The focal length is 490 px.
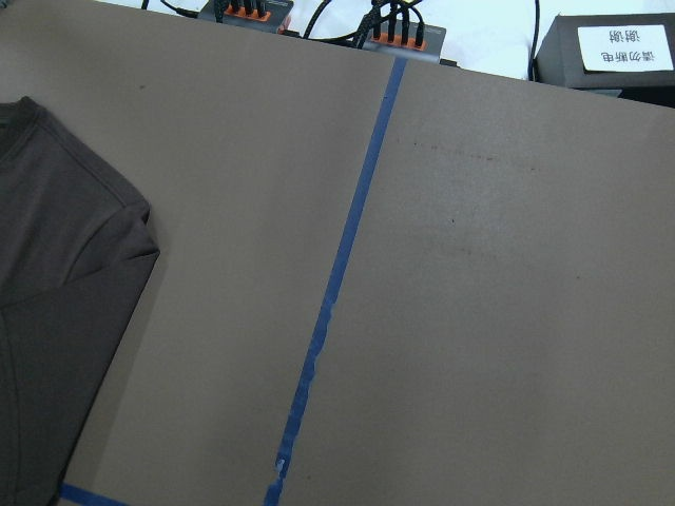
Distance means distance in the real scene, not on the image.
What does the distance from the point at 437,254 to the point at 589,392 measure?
14.3 cm

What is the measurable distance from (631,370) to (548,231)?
0.374 feet

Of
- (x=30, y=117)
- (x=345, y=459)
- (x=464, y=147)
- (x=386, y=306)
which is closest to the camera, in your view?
(x=345, y=459)

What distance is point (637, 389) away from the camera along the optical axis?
341 millimetres

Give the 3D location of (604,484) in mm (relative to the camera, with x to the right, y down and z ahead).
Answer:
(178, 156, 326)

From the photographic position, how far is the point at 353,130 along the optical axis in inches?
16.11

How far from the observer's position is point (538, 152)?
0.393m

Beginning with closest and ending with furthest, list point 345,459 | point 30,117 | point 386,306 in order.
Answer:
point 345,459, point 386,306, point 30,117

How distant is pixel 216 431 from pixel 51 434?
0.398ft

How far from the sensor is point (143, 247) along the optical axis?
1.278 feet

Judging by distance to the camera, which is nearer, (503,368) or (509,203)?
(503,368)

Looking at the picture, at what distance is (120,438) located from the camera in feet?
1.164

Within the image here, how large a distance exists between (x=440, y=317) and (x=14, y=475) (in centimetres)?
32.6

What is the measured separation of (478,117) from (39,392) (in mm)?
405

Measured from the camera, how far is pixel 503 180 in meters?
0.389

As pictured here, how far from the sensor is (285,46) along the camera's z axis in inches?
17.13

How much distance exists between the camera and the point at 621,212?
37.6 cm

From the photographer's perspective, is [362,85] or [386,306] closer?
[386,306]

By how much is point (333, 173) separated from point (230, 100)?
0.115 meters

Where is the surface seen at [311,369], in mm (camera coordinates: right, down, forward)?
(-20, 87, 358)

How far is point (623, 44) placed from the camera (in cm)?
44.9

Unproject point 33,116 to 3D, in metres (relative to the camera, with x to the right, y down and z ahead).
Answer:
(-0.270, -0.119, 0.429)

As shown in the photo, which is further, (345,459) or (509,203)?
(509,203)
